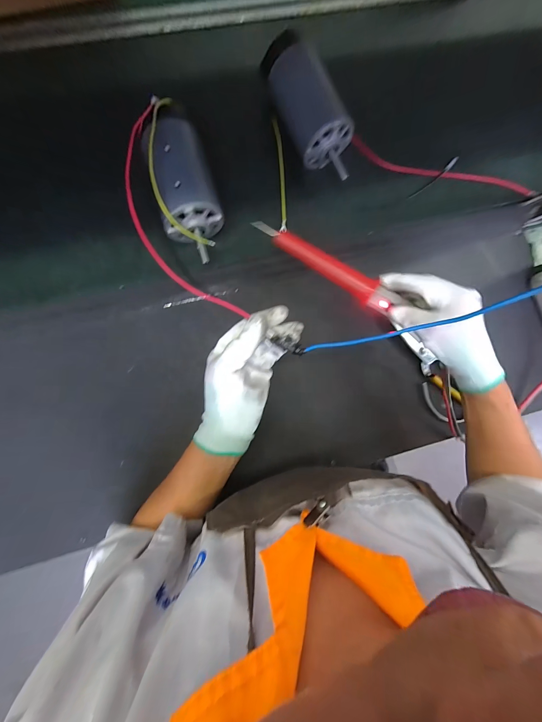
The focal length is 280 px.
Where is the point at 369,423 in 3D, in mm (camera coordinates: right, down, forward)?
(155, 98, 446)

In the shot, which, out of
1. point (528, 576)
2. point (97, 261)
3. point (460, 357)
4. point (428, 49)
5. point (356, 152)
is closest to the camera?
point (528, 576)

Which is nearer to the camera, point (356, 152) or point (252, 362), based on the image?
point (252, 362)

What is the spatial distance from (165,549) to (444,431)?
16.35 inches

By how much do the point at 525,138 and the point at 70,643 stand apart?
897mm

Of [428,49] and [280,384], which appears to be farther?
[428,49]

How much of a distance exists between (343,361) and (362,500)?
0.23 m

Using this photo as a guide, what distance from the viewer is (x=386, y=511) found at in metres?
0.24

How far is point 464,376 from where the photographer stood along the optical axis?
12.67 inches

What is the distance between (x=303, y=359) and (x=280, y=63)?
427 millimetres

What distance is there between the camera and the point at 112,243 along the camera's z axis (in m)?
0.42

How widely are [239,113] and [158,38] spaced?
196mm

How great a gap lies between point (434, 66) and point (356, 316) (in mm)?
505

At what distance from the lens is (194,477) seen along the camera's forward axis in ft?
1.03

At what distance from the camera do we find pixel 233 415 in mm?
300

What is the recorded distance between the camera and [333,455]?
0.43 m

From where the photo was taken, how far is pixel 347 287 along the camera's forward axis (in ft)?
1.25

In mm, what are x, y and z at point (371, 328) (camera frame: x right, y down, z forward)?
(156, -51, 444)

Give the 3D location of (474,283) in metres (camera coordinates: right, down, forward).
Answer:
(0.318, -0.121, 0.444)

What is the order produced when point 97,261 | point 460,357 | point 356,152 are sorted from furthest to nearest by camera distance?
point 356,152 → point 97,261 → point 460,357

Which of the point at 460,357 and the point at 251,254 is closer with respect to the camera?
the point at 460,357

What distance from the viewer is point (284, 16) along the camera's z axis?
480 mm

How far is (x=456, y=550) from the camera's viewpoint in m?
0.21
